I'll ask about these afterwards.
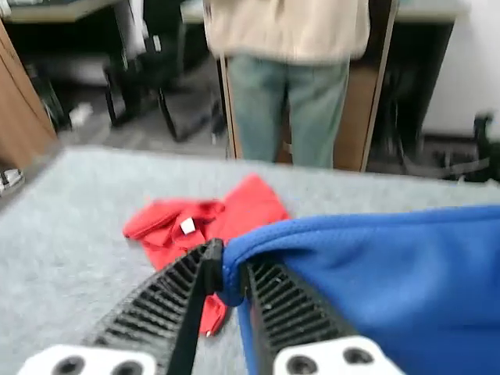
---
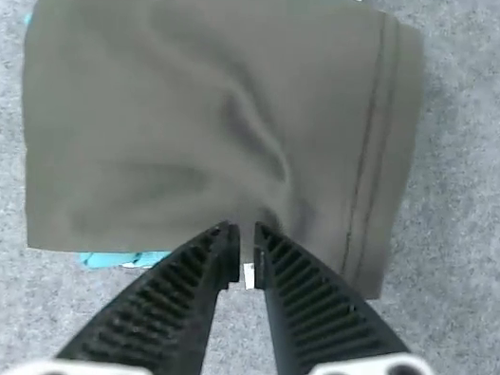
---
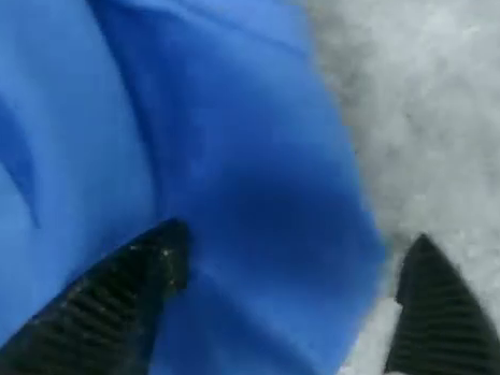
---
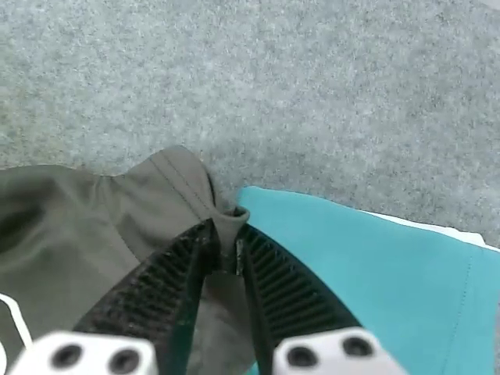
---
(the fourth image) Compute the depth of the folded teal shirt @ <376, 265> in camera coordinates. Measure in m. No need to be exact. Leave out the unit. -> 0.2
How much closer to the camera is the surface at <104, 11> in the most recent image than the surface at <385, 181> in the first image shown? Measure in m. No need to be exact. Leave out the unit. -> 0.3
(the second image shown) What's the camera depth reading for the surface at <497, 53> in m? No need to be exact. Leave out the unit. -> 0.2
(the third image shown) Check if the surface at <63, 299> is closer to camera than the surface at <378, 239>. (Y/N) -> Y.
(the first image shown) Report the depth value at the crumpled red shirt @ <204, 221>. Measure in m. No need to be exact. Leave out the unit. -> 0.5
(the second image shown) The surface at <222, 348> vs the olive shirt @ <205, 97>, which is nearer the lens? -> olive shirt @ <205, 97>
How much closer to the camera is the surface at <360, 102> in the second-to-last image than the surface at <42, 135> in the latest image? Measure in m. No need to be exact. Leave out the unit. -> 0.1
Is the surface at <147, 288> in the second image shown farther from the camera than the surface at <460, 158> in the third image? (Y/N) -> N.
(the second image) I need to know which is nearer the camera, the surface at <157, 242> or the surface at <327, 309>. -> surface at <327, 309>
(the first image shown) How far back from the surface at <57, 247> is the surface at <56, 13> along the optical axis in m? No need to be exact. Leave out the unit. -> 1.1
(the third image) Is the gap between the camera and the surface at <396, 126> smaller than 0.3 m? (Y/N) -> Y.
